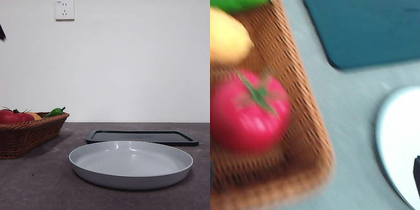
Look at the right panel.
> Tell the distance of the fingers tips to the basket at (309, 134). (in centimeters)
17.6 cm
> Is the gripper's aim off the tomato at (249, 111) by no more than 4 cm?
No
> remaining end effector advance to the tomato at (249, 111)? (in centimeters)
13.8 cm
